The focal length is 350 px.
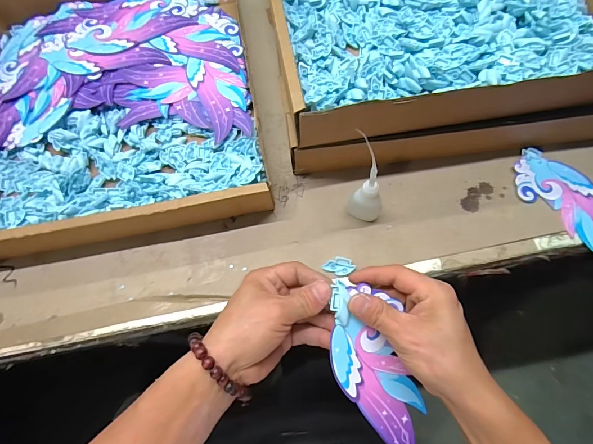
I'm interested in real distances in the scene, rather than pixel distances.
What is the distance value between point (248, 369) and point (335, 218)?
0.615ft

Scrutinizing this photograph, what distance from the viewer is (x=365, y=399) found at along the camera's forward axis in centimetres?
29.6

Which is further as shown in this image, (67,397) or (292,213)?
(67,397)

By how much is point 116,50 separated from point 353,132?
0.341 metres

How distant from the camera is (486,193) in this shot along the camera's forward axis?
398 mm

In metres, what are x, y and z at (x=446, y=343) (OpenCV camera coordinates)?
(0.110, 0.089, 0.254)

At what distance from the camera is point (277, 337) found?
0.880ft

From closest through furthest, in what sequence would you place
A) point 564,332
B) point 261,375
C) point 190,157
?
point 261,375 → point 190,157 → point 564,332

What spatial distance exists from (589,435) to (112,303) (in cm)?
121.7

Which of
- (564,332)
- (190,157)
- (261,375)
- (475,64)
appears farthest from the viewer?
(564,332)

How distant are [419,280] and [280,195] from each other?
0.623ft

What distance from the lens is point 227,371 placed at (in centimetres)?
25.6

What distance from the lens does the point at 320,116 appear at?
314 mm

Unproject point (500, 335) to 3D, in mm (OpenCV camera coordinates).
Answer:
(579, 322, 983)

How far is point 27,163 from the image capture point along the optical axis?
417mm

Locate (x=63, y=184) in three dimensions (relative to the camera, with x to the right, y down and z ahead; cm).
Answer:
(-25.9, -4.2, 38.4)

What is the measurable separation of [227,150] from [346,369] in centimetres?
27.2

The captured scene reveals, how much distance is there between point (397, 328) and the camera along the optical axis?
269 millimetres

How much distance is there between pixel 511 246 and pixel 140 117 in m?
0.454

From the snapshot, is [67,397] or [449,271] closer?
[449,271]

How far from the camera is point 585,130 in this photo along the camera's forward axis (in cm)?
39.7

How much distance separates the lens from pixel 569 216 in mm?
380

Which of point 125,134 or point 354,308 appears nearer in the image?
point 354,308
